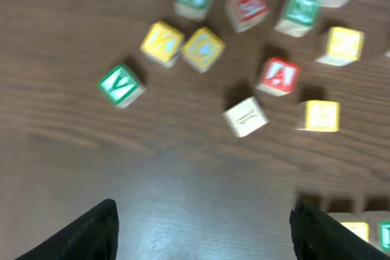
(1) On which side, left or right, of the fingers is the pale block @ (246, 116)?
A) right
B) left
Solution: A
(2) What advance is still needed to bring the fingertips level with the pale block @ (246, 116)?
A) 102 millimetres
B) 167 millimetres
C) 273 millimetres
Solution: B
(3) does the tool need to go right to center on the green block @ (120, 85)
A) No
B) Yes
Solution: A
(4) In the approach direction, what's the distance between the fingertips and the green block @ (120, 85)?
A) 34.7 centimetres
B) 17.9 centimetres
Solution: B
